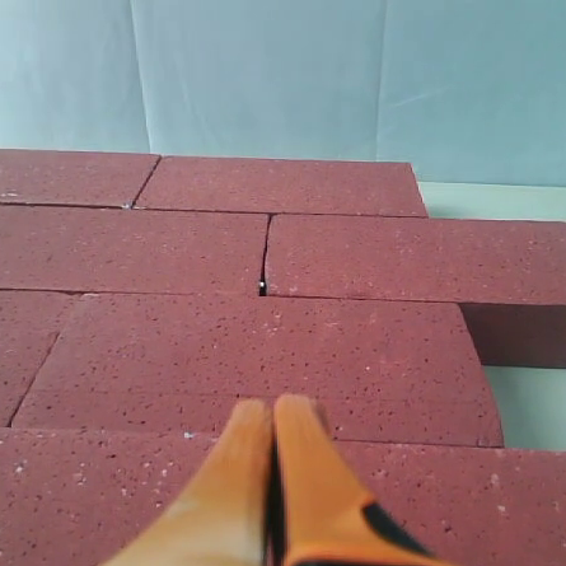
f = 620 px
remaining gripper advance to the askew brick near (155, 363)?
20.3 cm
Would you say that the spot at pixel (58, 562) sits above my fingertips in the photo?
no
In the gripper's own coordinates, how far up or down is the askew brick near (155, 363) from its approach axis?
down 9.0 cm
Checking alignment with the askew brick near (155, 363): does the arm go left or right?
left
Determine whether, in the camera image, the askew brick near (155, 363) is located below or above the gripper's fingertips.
above
